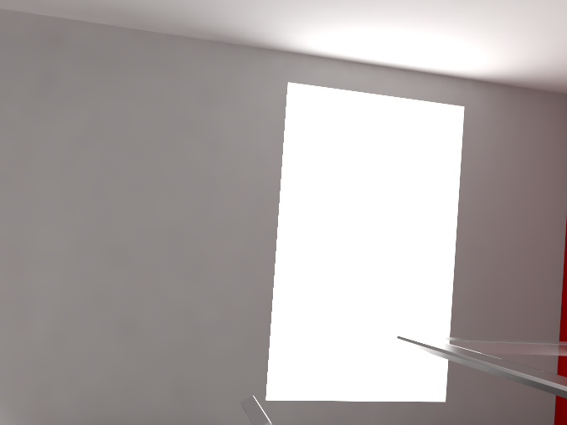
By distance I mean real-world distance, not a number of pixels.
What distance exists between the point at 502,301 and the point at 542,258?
1.49ft

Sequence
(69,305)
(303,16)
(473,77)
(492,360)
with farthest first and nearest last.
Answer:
(473,77), (69,305), (303,16), (492,360)

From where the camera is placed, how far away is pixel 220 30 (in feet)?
15.1

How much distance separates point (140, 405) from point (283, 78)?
2.30m

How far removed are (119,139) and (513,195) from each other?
2792mm

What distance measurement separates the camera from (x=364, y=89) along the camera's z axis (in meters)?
5.09

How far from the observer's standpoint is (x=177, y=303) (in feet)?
15.5

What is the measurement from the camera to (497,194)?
531 cm

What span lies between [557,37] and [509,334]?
2.18 m

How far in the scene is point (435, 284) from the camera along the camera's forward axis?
5468 mm

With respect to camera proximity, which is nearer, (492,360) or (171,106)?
(492,360)

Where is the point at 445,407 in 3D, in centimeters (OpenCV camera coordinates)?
(115, 137, 515)

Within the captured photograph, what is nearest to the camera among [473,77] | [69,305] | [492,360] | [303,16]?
[492,360]

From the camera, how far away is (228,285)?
15.7ft

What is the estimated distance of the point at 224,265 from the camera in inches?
189

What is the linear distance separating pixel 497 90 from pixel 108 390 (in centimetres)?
337

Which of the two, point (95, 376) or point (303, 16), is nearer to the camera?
point (303, 16)

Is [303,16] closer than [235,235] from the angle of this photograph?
Yes

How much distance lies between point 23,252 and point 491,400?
3.32m

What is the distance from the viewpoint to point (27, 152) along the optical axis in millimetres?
4537

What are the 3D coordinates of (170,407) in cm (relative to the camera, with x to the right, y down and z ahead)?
(-71, 123, 468)

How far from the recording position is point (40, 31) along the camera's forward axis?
4587mm

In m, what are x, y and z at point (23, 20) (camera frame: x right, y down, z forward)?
(-1.55, -1.15, 4.56)
